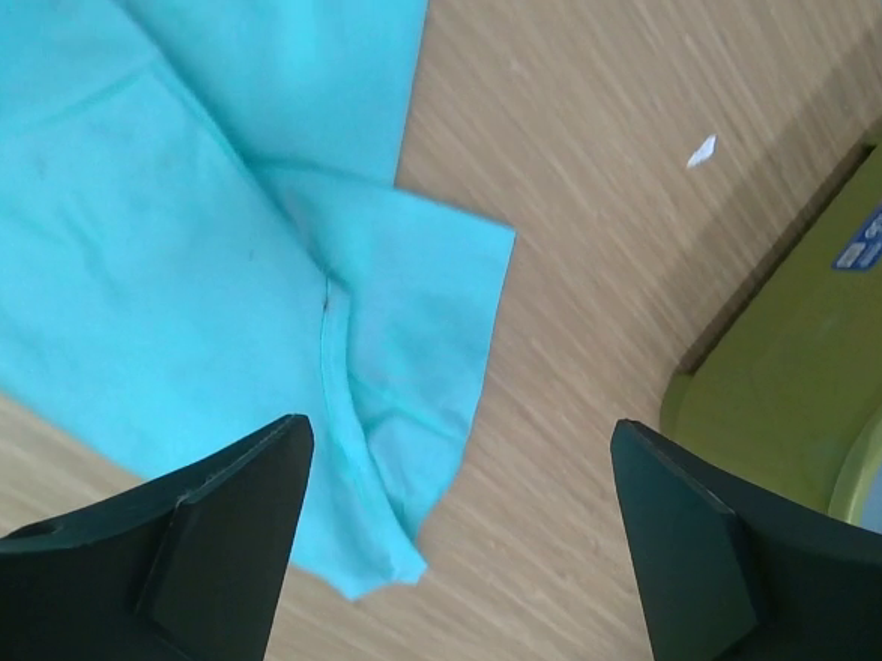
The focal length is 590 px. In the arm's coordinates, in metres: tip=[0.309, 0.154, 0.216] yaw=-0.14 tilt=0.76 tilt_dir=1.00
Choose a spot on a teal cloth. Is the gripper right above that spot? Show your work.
Teal cloth: at (190, 290)
Spot straight below the gripper: (337, 326)
Gap right in the image: about -0.072 m
Gap up in the image: about 0.021 m
Image right, in the arm's axes = (cos(yaw), sin(yaw)) = (cos(-0.14), sin(-0.14)) = (0.990, -0.140)
Image up, in the arm's axes = (-sin(yaw), cos(yaw)) = (0.140, 0.990)
Move = gap right * image right + gap up * image up = -0.072 * (0.990, -0.140) + 0.021 * (0.140, 0.990) = (-0.068, 0.031) m
Goal = tip + move = (0.309, 0.154) + (-0.068, 0.031) = (0.241, 0.185) m
Length of the move = sqrt((-0.068)^2 + 0.031^2) = 0.075 m
Lined up (within 0.02 m)? 0.075 >= 0.02, so no
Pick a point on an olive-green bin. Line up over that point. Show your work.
Olive-green bin: at (798, 403)
Spot straight below the gripper: (337, 326)
Gap right in the image: about 0.241 m
Gap up in the image: about -0.043 m
Image right, in the arm's axes = (cos(yaw), sin(yaw)) = (cos(-0.14), sin(-0.14)) = (0.990, -0.140)
Image up, in the arm's axes = (-sin(yaw), cos(yaw)) = (0.140, 0.990)
Move = gap right * image right + gap up * image up = 0.241 * (0.990, -0.140) + (-0.043) * (0.140, 0.990) = (0.233, -0.076) m
Goal = tip + move = (0.309, 0.154) + (0.233, -0.076) = (0.542, 0.078) m
Length of the move = sqrt(0.233^2 + (-0.076)^2) = 0.245 m
Lined up already (within 0.02 m)? 0.245 >= 0.02, so no
